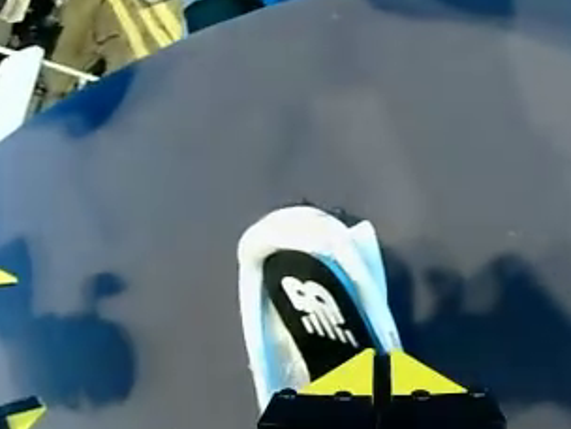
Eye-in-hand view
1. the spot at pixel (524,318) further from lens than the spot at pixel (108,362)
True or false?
false
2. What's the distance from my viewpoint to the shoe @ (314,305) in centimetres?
23.7 cm
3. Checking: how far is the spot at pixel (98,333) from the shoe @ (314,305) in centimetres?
26.9 cm
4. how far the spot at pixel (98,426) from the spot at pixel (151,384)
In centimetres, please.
10.7 cm
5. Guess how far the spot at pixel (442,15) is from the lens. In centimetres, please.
32.3 cm
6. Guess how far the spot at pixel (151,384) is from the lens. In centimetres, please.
34.8 cm
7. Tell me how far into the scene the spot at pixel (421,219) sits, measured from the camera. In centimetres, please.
29.9 cm
